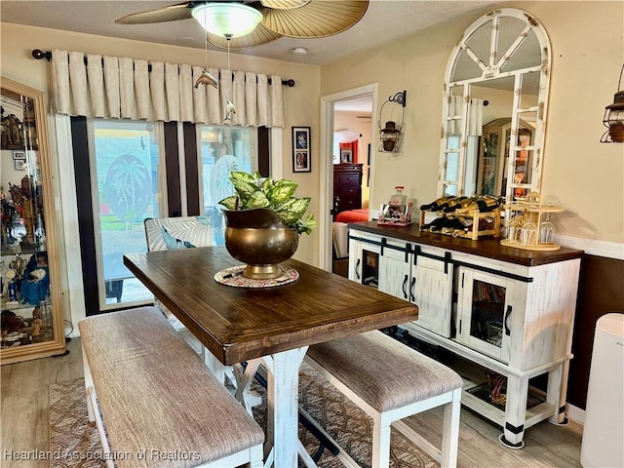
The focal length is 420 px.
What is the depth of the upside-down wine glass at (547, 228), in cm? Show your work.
Edge pixels: (548, 213), (545, 243)
Actual size ≈ 16.5 cm
Size in the image = √((548 - 545)² + (243 - 213)²) = 30 px
Distance from the camera = focal length · actual size / size in the image = 420 · 16.5 / 30 = 231.0 cm
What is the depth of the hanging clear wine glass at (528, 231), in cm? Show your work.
Edge pixels: (530, 219), (529, 245)
Actual size ≈ 14.2 cm
Size in the image = √((530 - 529)² + (245 - 219)²) = 26 px
Distance from the camera = focal length · actual size / size in the image = 420 · 14.2 / 26 = 229.4 cm
